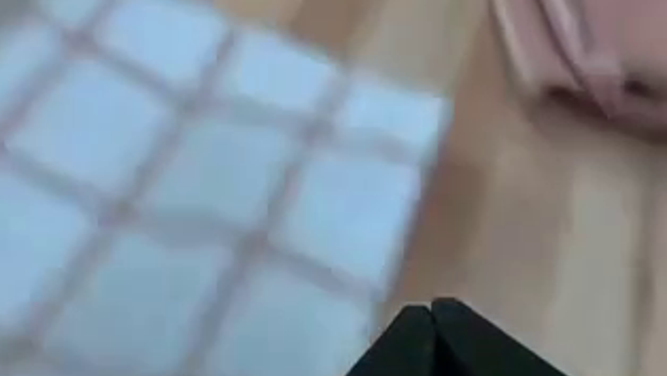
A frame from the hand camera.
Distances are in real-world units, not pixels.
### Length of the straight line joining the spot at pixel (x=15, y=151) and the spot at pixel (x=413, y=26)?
About 8.9 in

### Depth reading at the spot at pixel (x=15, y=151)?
About 10.6 in

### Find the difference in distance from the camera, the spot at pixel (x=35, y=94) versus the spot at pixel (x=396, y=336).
About 7.9 in

